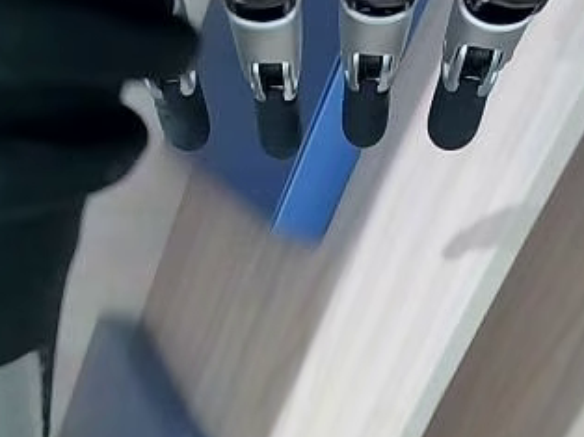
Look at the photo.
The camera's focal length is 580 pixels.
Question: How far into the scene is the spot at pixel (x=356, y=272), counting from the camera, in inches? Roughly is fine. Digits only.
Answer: 15

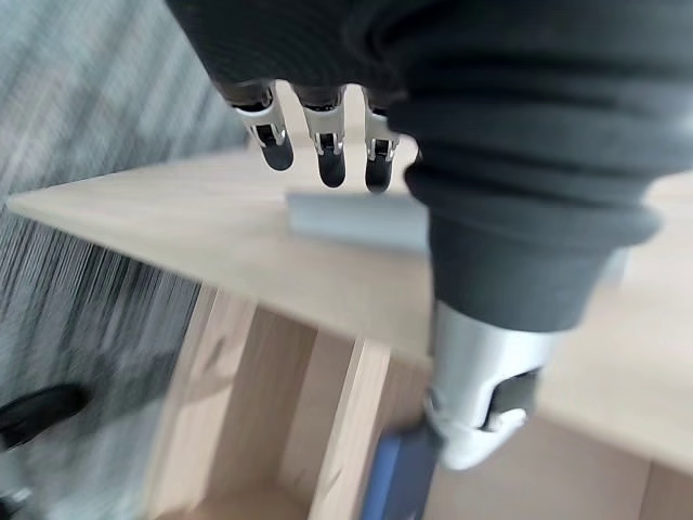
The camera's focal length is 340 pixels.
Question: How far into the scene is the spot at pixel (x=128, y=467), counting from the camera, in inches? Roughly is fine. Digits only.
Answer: 28

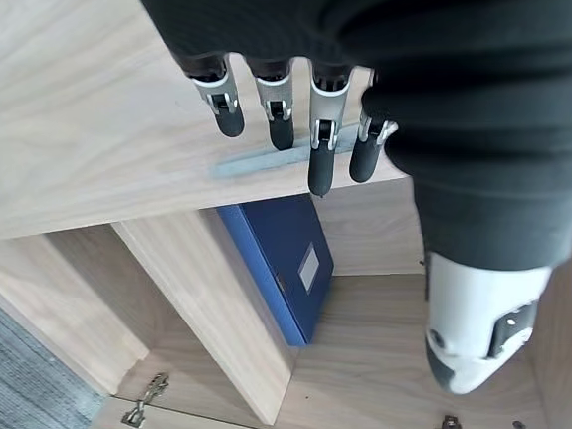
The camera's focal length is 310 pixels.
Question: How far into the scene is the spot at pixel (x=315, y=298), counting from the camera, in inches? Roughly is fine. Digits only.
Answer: 23

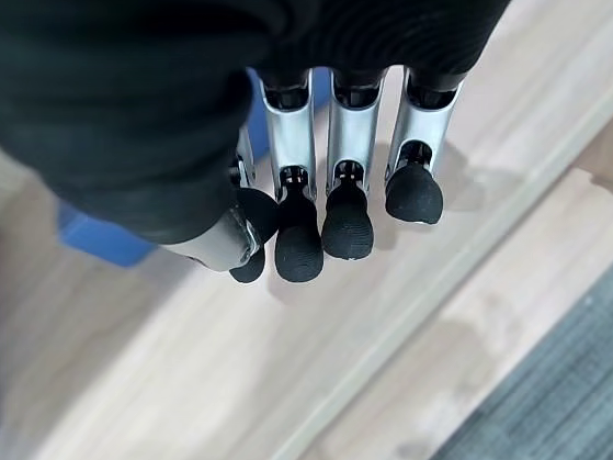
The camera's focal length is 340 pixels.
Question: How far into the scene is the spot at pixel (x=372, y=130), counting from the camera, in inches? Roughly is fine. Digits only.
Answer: 5

